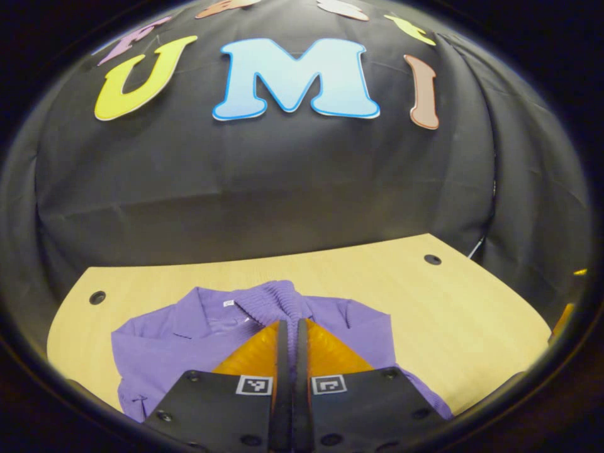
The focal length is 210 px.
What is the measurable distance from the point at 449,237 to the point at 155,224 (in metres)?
0.97

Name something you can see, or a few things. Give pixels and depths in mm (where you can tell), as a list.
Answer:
- light wood counter (455,314)
- black cloth wall (267,189): 420 mm
- purple garment (173,345): 190 mm
- small white tag (229,303): 298 mm

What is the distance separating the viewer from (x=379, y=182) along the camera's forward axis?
46.3cm

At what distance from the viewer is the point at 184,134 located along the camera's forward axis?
0.32 meters

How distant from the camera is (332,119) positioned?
357 mm

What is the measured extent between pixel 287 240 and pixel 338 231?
135 mm

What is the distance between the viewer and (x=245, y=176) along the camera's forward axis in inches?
15.55

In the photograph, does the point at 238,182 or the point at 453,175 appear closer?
the point at 238,182

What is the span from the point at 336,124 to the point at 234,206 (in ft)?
0.98

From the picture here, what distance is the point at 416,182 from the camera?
48.1 centimetres

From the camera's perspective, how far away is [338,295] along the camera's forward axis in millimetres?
350

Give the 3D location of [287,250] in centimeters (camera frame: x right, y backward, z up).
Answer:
(-3.8, -50.9, -7.0)

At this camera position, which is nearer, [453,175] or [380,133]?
[380,133]

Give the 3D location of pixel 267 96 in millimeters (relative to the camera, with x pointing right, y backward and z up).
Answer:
(-62, -305, 283)

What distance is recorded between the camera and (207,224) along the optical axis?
17.01 inches

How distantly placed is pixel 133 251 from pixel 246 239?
35.0 cm

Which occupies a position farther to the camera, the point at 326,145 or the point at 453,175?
the point at 453,175

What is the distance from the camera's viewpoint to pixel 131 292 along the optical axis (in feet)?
0.97
